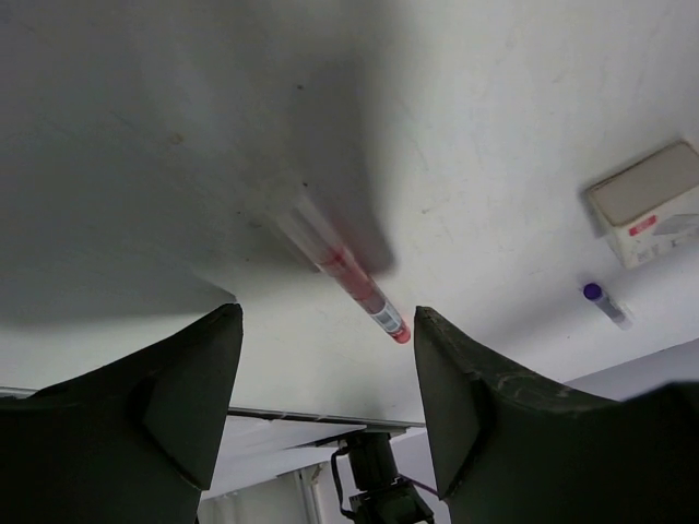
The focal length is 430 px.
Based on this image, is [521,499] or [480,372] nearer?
[521,499]

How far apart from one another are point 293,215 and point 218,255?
26 mm

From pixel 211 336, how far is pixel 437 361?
0.199 feet

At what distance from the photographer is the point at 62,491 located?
60 millimetres

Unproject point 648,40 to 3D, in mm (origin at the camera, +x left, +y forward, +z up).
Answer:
(-65, 90, 48)

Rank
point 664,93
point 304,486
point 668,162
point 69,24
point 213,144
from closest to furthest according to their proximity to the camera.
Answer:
1. point 69,24
2. point 213,144
3. point 664,93
4. point 668,162
5. point 304,486

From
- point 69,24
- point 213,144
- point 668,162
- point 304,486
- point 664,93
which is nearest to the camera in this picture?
point 69,24

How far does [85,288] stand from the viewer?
11.8 centimetres

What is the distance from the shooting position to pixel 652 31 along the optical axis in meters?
0.09

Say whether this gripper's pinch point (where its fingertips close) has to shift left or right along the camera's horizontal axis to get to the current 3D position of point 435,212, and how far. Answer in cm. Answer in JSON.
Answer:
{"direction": "right", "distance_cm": 3.4}

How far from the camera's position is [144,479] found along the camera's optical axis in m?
0.08

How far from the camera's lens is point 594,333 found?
387mm

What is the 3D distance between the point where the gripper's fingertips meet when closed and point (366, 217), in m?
0.04

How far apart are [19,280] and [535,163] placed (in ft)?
0.46

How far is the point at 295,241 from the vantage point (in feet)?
0.40

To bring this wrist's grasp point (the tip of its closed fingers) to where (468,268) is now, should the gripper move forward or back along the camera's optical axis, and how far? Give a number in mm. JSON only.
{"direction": "forward", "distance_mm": 26}

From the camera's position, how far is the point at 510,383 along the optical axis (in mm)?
80

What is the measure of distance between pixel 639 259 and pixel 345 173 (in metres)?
0.13

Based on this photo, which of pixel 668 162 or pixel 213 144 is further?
pixel 668 162

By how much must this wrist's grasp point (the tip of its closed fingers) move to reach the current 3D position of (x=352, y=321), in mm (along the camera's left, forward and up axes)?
(-10, 46, -8)

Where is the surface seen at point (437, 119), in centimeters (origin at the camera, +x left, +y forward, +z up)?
(-2.1, 9.5, 3.3)

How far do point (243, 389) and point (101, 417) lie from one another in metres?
0.19

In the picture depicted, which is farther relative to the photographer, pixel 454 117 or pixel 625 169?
pixel 625 169

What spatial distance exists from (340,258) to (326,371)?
15.3 centimetres

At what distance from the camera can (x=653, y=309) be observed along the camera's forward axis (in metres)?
0.36

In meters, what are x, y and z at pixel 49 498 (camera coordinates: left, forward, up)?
(0.040, 0.058, -0.032)

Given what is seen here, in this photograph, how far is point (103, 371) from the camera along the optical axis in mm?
87
